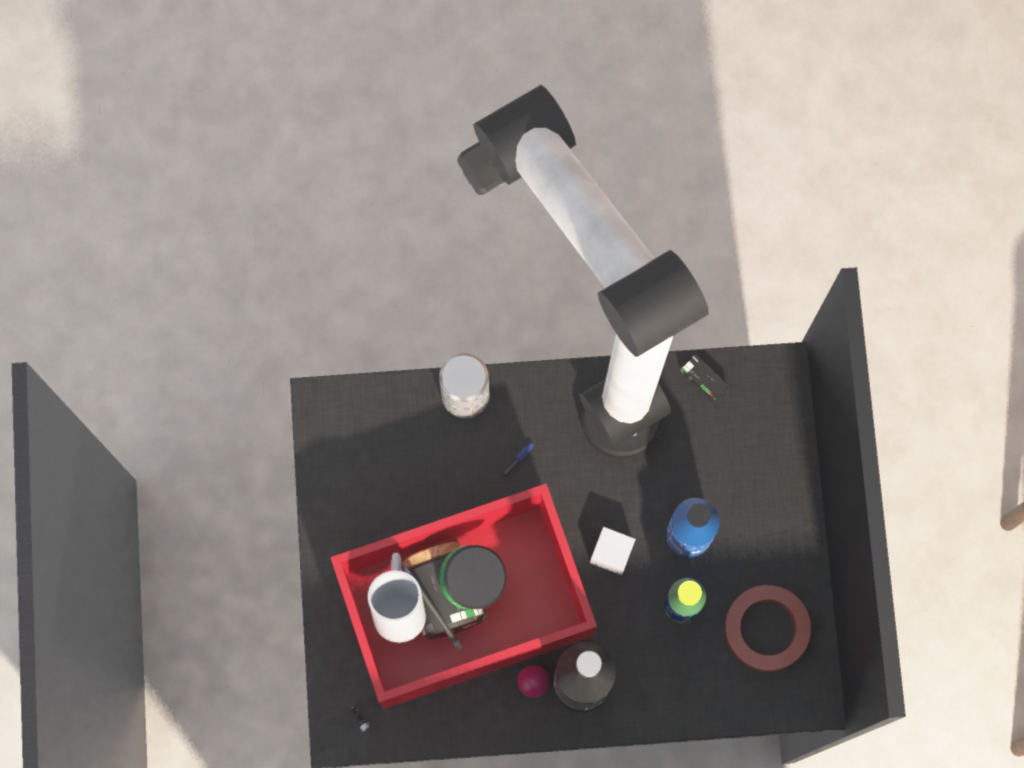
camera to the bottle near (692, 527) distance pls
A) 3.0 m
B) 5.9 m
A
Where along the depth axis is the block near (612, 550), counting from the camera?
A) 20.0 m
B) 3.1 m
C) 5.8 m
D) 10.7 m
B
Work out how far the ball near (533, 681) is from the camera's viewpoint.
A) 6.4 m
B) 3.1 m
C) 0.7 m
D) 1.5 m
B
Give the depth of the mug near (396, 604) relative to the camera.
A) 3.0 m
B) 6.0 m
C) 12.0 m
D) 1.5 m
A
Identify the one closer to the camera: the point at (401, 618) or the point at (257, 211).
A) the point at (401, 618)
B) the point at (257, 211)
A
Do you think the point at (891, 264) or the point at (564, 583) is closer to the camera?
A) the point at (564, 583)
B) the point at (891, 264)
A
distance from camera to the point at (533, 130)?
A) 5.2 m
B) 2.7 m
B
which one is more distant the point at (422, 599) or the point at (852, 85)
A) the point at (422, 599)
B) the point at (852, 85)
B
